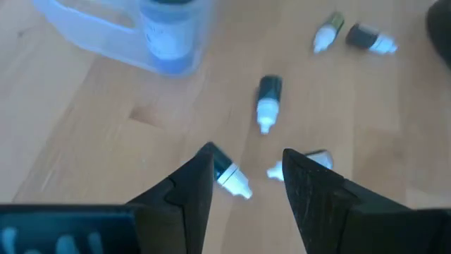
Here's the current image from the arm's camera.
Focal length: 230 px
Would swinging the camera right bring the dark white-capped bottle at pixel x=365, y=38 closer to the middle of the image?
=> yes
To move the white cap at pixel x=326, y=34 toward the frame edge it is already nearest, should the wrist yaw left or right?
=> left
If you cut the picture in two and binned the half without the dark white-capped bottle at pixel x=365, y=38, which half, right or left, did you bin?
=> left
